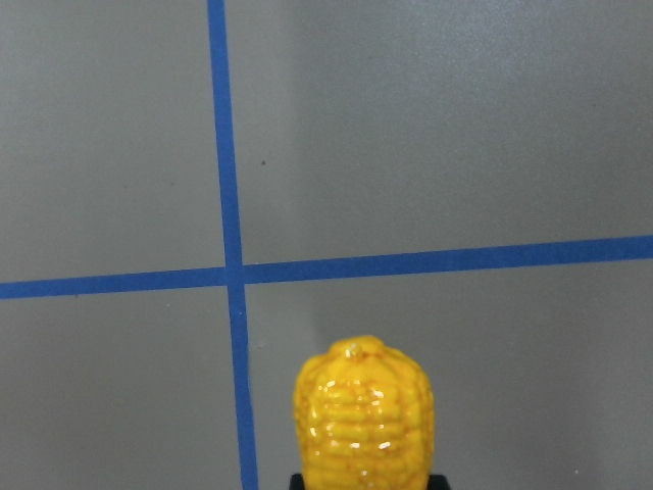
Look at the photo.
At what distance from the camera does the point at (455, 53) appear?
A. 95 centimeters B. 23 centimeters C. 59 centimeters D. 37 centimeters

B.

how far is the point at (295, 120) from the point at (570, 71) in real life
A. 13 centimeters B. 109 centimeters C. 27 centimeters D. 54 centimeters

A.

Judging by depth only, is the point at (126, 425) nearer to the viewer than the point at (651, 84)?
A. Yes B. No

B.

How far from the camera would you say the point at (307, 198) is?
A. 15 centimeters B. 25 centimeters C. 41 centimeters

B.

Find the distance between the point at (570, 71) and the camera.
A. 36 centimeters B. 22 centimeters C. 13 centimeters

B.

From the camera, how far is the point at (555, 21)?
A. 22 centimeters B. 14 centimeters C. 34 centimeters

A.

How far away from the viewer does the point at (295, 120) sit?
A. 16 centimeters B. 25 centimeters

B.

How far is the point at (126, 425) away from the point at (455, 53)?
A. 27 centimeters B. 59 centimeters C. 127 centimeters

A.

